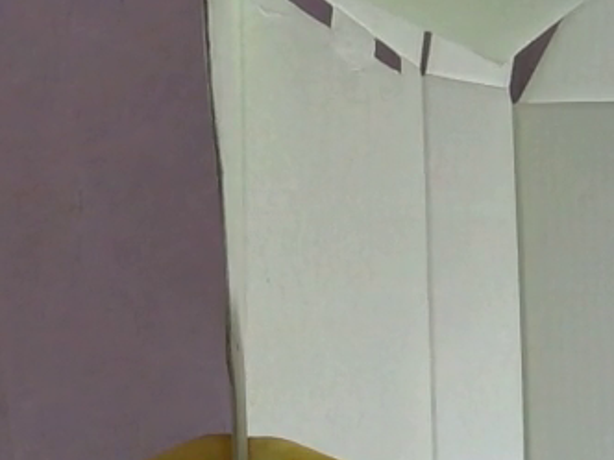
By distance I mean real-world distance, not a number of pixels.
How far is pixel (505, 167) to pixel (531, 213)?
1.7 cm
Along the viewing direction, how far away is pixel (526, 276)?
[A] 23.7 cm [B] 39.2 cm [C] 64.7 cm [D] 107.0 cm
[A] 23.7 cm
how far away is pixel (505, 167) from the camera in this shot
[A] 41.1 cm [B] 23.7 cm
[B] 23.7 cm
